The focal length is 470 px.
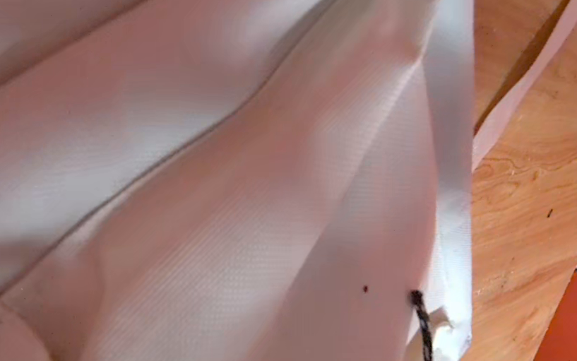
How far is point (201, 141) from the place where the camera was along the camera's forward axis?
12.8 centimetres

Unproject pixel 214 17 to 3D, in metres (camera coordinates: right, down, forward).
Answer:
(-0.019, -0.038, 0.123)

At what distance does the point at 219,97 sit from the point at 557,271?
542mm

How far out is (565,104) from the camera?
0.375 meters

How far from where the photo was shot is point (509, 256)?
417 millimetres

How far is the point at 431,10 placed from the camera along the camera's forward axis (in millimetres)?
152

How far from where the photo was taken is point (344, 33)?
0.141 metres

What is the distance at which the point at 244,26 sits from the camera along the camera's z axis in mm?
128

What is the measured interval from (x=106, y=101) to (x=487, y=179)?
0.915 ft

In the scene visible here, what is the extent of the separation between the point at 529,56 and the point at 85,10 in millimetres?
271

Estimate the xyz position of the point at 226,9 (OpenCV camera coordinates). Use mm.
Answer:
(-16, -40, 124)

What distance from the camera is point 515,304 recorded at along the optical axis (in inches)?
19.26

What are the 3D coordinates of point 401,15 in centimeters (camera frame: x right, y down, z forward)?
(3.3, -4.5, 14.7)

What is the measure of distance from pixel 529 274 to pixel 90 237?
468 millimetres

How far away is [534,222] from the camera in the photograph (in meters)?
0.431

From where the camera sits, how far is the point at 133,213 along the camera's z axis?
11.7 centimetres
